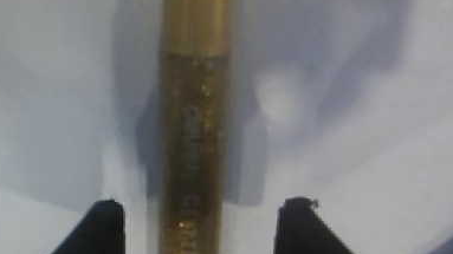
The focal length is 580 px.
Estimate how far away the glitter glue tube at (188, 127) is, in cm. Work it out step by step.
Actual size ≈ 1.3 cm
Edge pixels: (159, 127), (224, 129)
Size in the image = √((224 - 159)² + (129 - 127)²) = 65 px
Distance = focal length × actual size / size in the image = 580 × 1.3 / 65 = 11.6 cm
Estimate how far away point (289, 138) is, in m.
0.13
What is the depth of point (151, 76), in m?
0.12
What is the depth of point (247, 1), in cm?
11.4
